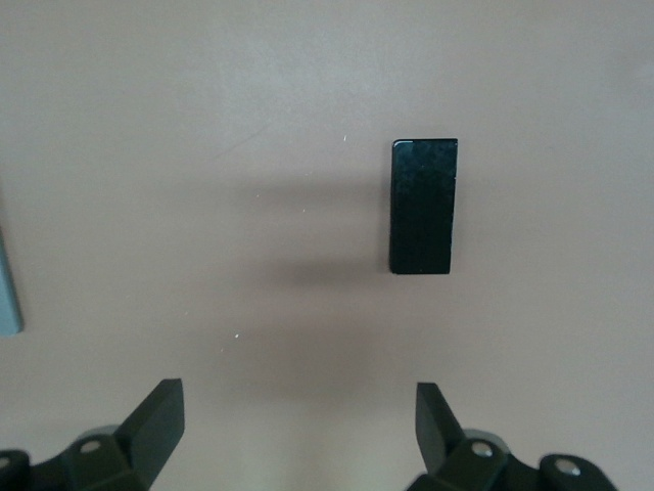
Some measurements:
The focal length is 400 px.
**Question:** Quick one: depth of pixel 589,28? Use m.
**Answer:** 0.409 m

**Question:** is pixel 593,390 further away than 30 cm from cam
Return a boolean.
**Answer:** true

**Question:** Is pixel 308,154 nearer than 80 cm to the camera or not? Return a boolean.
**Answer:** true

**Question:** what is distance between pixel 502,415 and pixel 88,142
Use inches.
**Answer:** 24.5 in

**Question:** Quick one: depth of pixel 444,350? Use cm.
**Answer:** 51.2 cm

